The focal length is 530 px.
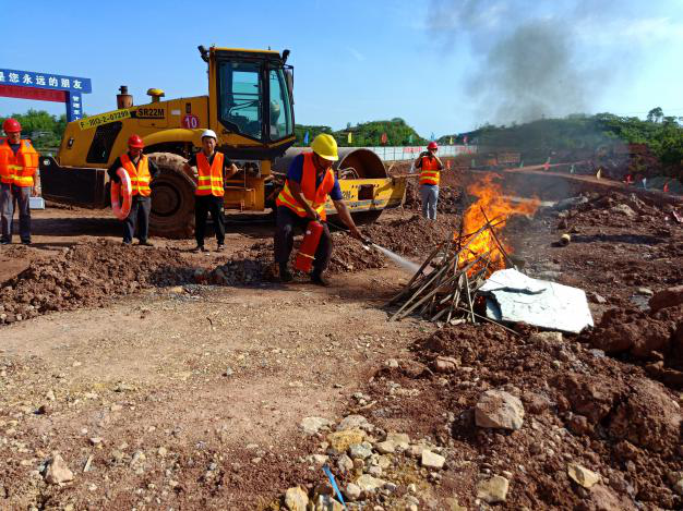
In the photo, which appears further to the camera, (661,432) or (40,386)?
(40,386)

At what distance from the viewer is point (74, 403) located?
3270mm

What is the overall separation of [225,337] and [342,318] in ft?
3.69

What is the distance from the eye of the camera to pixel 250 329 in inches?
184

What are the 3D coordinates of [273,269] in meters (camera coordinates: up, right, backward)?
(-0.17, -0.82, -6.36)

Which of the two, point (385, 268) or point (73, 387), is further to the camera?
point (385, 268)

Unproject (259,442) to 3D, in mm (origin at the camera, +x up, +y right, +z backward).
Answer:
(-1019, -447, -2877)

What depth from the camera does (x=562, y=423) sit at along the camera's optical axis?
3064 mm

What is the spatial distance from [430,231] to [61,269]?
19.4 feet

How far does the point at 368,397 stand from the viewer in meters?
3.44

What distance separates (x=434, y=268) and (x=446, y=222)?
18.6 ft

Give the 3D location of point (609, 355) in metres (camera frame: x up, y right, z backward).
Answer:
(-0.76, 2.03, -4.02)

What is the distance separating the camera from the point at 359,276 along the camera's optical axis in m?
6.71

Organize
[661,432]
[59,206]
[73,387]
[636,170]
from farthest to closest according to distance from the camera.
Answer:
[636,170]
[59,206]
[73,387]
[661,432]

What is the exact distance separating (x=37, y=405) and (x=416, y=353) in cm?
263

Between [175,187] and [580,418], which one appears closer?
[580,418]

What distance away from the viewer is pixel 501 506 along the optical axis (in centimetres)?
251

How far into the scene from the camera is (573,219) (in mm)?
11805

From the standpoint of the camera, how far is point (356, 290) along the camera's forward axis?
19.9 feet

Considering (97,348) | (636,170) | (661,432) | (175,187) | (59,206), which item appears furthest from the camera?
(636,170)

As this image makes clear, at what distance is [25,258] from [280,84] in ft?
15.8

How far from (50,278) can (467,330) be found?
407 centimetres

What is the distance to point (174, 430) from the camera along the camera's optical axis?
9.73 feet
